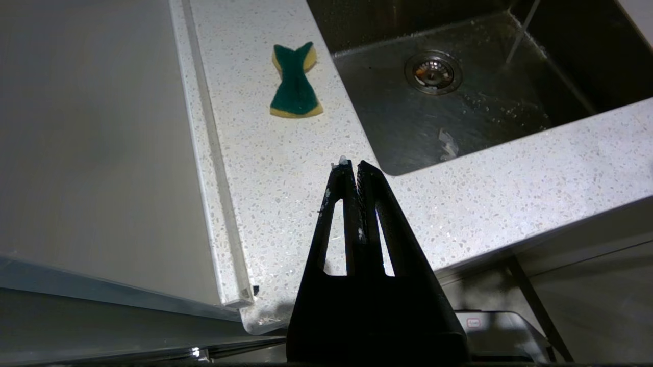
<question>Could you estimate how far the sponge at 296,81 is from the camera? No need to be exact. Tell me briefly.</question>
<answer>Close to 371 mm.</answer>
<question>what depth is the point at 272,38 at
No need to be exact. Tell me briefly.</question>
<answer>Somewhere near 420 mm.</answer>
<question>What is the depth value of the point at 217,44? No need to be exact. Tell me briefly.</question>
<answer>420 mm from the camera.</answer>
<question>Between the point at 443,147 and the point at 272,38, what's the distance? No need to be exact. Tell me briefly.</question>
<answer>~341 mm</answer>
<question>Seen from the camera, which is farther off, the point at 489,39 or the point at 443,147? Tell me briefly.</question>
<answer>The point at 489,39 is deeper.</answer>
